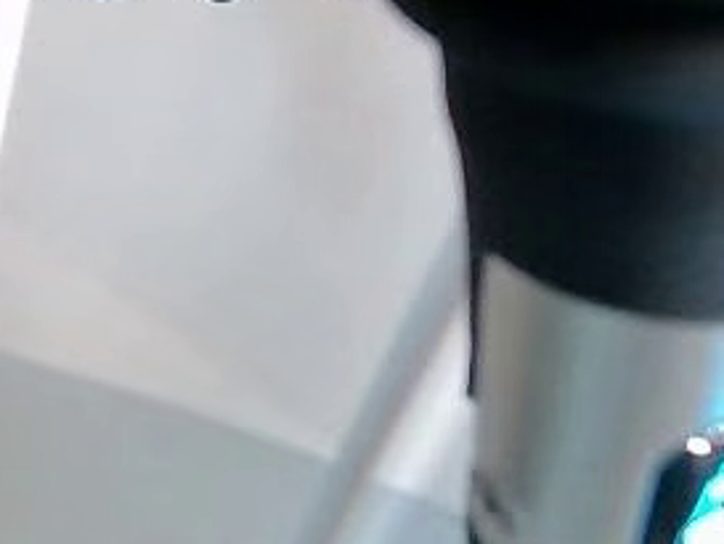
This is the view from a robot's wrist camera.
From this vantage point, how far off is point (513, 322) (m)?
0.069 m

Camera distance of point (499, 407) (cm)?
7.5 cm

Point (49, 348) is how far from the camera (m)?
0.195 m

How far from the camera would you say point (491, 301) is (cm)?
7.1 cm

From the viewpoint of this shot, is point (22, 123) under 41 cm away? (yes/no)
Yes

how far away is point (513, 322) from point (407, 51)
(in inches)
3.7 in

